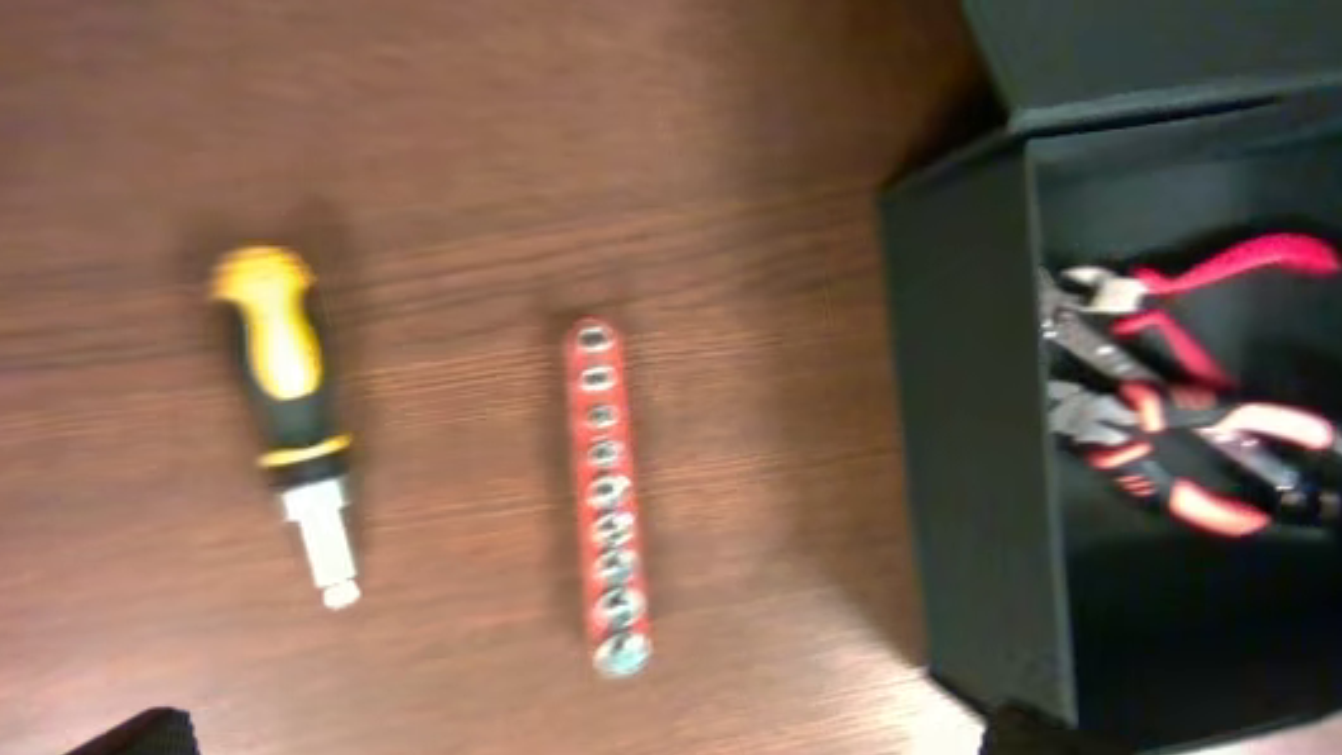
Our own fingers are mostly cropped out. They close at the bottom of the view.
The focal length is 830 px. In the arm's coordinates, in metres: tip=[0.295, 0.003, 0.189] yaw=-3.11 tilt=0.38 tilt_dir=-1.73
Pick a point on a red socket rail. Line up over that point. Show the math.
Red socket rail: at (603, 495)
Spot straight below the gripper: (551, 504)
Gap right in the image ≈ 0.018 m
Gap up in the image ≈ 0.004 m
Image right, in the arm's axes = (cos(yaw), sin(yaw)) = (cos(-3.11), sin(-3.11)) = (-1.000, -0.032)
Image up, in the arm's axes = (-sin(yaw), cos(yaw)) = (0.032, -1.000)
Move = gap right * image right + gap up * image up = 0.018 * (-1.000, -0.032) + 0.004 * (0.032, -1.000) = (-0.018, -0.005) m
Target = tip + move = (0.295, 0.003) + (-0.018, -0.005) = (0.277, -0.002) m
Length of the move = sqrt((-0.018)^2 + (-0.005)^2) = 0.019 m
Lined up before the move (within 0.02 m)? 0.019 < 0.02, so yes
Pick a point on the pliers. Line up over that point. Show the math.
Pliers: at (1188, 353)
Spot straight below the gripper: (551, 504)
Gap right in the image ≈ 0.229 m
Gap up in the image ≈ 0.056 m
Image right, in the arm's axes = (cos(yaw), sin(yaw)) = (cos(-3.11), sin(-3.11)) = (-1.000, -0.032)
Image up, in the arm's axes = (-sin(yaw), cos(yaw)) = (0.032, -1.000)
Move = gap right * image right + gap up * image up = 0.229 * (-1.000, -0.032) + 0.056 * (0.032, -1.000) = (-0.227, -0.063) m
Target = tip + move = (0.295, 0.003) + (-0.227, -0.063) = (0.068, -0.060) m
Length of the move = sqrt((-0.227)^2 + (-0.063)^2) = 0.236 m
Lined up before the move (within 0.02 m)? 0.236 >= 0.02, so no
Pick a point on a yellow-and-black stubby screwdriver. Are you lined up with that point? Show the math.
Yellow-and-black stubby screwdriver: at (289, 404)
Spot straight below the gripper: (551, 504)
Gap right in the image ≈ -0.081 m
Gap up in the image ≈ 0.036 m
Image right, in the arm's axes = (cos(yaw), sin(yaw)) = (cos(-3.11), sin(-3.11)) = (-1.000, -0.032)
Image up, in the arm's axes = (-sin(yaw), cos(yaw)) = (0.032, -1.000)
Move = gap right * image right + gap up * image up = -0.081 * (-1.000, -0.032) + 0.036 * (0.032, -1.000) = (0.082, -0.033) m
Target = tip + move = (0.295, 0.003) + (0.082, -0.033) = (0.377, -0.030) m
Length of the move = sqrt(0.082^2 + (-0.033)^2) = 0.088 m
Lined up (within 0.02 m)? 0.088 >= 0.02, so no
